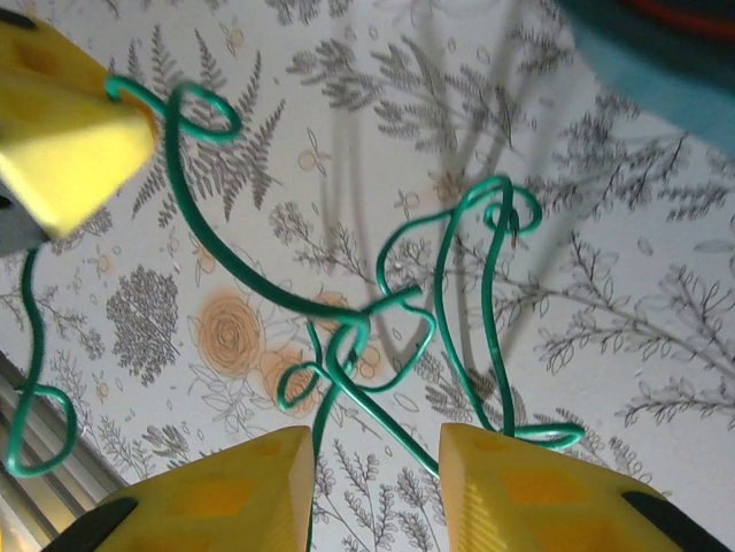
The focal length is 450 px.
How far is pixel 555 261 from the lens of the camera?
6.00 inches

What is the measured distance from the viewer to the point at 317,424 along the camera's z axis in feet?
0.607

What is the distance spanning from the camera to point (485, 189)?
0.161 meters

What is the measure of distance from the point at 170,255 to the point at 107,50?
12.6 centimetres

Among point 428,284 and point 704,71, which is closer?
point 704,71

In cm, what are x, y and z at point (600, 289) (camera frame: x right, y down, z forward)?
(7.5, 0.4, 14.7)

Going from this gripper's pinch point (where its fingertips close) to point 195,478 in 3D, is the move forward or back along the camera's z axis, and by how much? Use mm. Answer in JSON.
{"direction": "back", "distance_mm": 23}

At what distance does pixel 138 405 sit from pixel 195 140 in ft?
0.474

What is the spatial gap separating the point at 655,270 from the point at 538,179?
0.154ft

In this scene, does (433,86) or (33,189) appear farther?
(433,86)

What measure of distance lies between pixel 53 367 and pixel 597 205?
1.018ft

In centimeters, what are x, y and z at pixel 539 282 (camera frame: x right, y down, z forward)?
(5.8, 0.2, 15.5)

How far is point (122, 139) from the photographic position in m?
0.119

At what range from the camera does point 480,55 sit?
16.2 centimetres

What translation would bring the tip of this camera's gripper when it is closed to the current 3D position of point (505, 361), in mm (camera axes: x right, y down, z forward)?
(47, -5, 67)

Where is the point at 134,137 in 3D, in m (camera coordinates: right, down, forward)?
(-0.065, -0.038, 0.122)

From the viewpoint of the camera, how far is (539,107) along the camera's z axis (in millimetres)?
154

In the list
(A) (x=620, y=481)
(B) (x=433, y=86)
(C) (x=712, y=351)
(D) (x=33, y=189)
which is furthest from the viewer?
(B) (x=433, y=86)

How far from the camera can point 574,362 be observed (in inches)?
5.91

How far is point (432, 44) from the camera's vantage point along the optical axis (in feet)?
0.556

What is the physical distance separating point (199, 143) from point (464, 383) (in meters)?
0.168

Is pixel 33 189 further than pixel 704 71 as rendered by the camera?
Yes

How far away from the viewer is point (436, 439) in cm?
17.1

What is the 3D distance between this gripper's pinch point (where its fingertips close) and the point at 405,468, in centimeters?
9.3

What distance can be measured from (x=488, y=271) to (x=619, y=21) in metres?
0.090

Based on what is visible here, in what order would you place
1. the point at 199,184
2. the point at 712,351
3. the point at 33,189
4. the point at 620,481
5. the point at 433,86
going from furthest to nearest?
the point at 199,184
the point at 433,86
the point at 712,351
the point at 33,189
the point at 620,481

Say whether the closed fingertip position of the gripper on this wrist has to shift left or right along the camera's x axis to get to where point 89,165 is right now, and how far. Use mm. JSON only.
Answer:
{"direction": "left", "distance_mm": 75}
